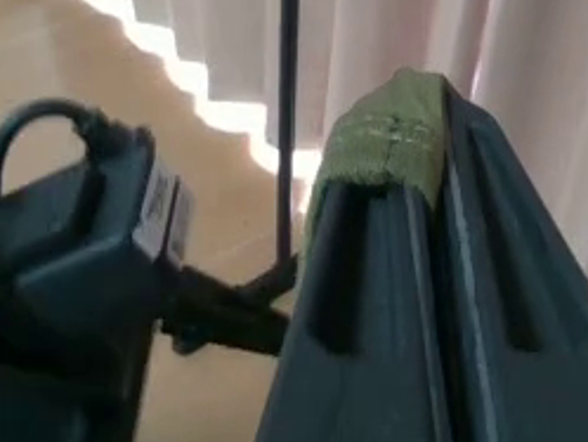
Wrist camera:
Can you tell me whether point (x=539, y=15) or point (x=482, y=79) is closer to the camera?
Closer: point (x=539, y=15)
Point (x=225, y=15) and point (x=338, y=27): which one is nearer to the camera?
Point (x=338, y=27) is nearer.
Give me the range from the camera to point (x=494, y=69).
86.4 centimeters or so.
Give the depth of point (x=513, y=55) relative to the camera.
It's about 82.9 centimeters away.
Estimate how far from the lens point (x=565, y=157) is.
86.4 centimeters, roughly.
